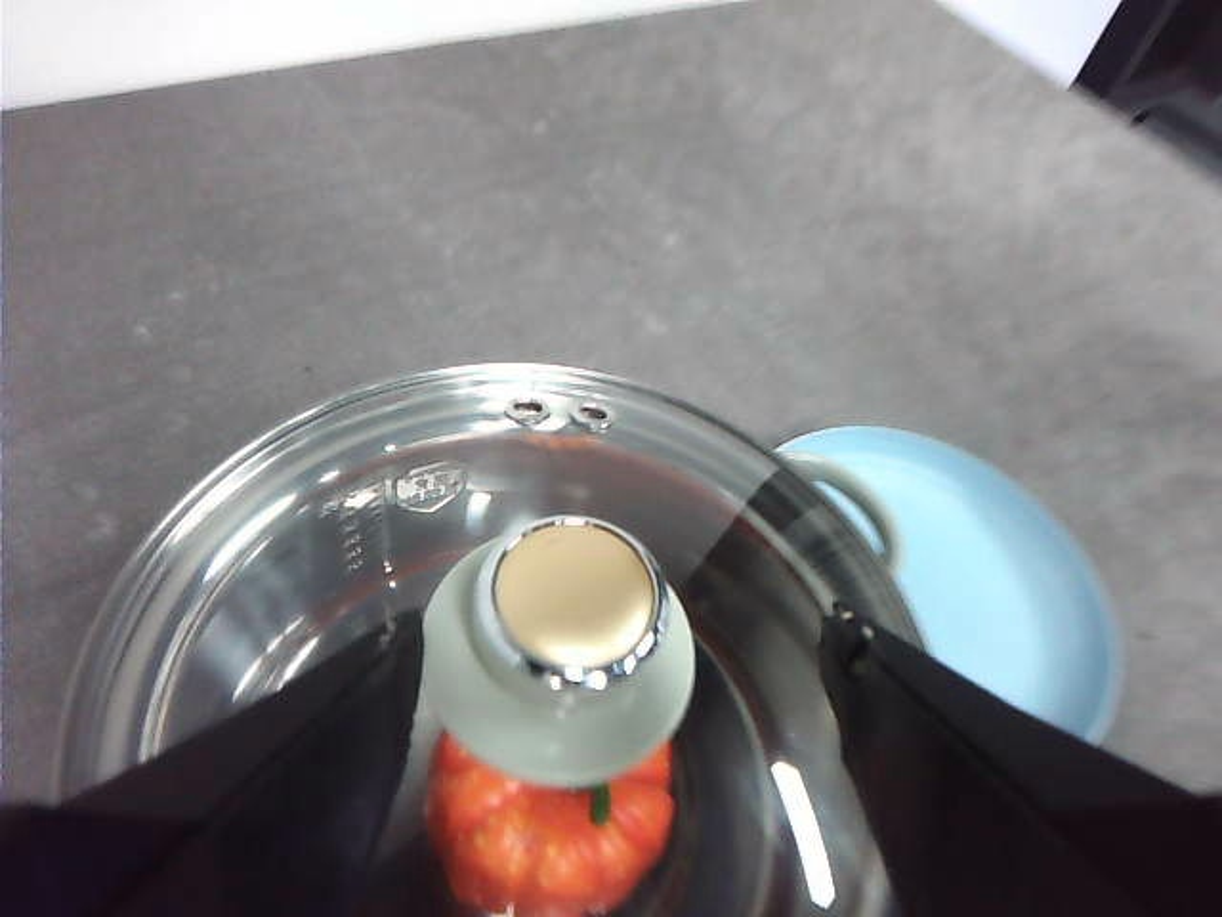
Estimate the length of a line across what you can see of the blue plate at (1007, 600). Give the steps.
Actual span ~ 19.1 cm
Edge pixels: (877, 428), (1104, 732)
Span in pixels = sqrt((1104 - 877)**2 + (732 - 428)**2) = 379 px
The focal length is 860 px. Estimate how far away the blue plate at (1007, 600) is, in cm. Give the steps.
Distance = focal length * actual span / span in pixels = 860 * 19.1 / 379 = 43.3 cm
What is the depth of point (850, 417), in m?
0.536
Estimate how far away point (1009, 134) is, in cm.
79.7
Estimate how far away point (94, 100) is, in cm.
58.8
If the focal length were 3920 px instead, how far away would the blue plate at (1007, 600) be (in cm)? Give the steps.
Distance = focal length * actual span / span in pixels = 3920 * 19.1 / 379 = 197.6 cm
